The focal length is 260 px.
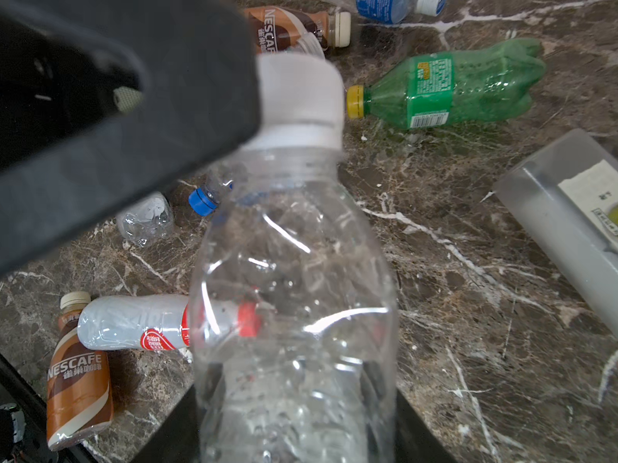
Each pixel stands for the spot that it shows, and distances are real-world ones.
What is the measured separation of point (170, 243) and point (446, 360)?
1.117 feet

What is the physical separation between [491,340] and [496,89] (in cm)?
20.4

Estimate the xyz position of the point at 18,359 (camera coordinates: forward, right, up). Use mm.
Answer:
(370, -444, -182)

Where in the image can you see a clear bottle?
(292, 261)

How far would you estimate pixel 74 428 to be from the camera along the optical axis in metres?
0.261

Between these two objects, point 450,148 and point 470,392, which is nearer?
point 470,392

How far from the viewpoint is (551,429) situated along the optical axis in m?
0.219

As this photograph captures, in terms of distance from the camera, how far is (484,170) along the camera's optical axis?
0.875 feet

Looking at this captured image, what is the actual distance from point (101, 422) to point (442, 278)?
15.43 inches

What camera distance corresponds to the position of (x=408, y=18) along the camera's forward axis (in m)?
0.318

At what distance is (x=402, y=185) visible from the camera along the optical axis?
0.926 feet

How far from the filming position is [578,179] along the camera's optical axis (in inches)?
7.73

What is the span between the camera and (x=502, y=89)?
23.0 centimetres

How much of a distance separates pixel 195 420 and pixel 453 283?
9.83 inches

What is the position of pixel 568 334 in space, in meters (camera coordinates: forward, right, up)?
(0.228, 0.213, -0.079)

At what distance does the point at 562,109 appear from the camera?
261mm

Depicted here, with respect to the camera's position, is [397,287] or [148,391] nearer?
[397,287]

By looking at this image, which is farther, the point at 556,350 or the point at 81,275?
the point at 81,275
